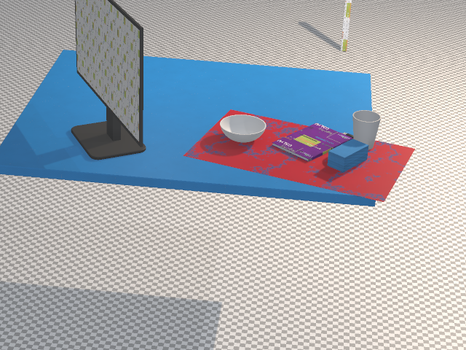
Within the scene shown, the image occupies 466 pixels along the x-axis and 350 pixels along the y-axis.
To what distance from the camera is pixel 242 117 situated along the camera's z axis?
10.505 ft

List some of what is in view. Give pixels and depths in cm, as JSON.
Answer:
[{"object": "monitor", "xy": [111, 77], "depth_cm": 296.9}, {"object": "book", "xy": [311, 141], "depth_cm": 314.0}]

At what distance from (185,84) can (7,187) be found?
3.668 feet

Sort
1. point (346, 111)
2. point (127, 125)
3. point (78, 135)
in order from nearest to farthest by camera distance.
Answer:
point (127, 125) < point (78, 135) < point (346, 111)

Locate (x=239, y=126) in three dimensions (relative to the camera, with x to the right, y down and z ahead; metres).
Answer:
(0.019, -0.147, 3.199)

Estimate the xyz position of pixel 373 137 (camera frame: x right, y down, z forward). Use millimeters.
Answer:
(414, -111, 3111)

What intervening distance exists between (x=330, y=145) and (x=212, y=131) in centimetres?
36.2

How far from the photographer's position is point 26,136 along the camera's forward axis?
3108 mm

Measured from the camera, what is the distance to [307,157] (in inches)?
119.96

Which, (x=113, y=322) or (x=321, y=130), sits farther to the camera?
(x=113, y=322)

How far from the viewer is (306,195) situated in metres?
2.894

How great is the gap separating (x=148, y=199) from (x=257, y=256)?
1.898ft

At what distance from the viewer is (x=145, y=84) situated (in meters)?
3.487

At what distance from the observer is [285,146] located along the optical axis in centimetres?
310.7

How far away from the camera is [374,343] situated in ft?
11.314

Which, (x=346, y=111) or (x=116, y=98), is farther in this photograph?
(x=346, y=111)

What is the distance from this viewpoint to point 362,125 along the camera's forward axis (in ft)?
10.110

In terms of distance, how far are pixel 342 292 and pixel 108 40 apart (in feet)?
4.322
